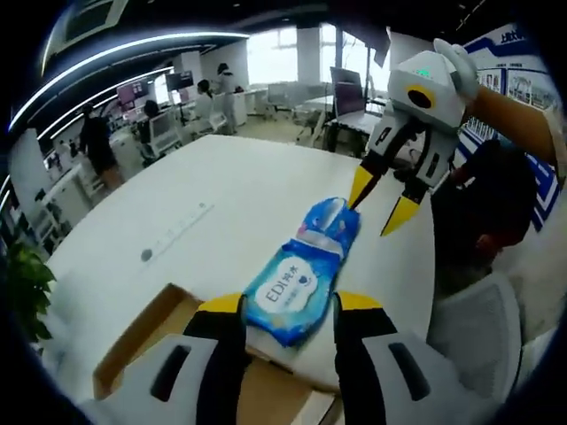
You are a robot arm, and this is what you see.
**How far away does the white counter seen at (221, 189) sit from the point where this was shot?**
541 mm

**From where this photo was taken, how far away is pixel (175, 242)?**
386 mm

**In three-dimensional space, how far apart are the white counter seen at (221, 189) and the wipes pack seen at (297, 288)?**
395 mm

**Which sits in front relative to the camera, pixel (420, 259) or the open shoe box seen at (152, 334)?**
the open shoe box seen at (152, 334)

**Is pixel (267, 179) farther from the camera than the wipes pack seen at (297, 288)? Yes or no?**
yes

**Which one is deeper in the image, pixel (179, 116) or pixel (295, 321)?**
pixel (179, 116)

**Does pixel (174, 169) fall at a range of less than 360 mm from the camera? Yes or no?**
no

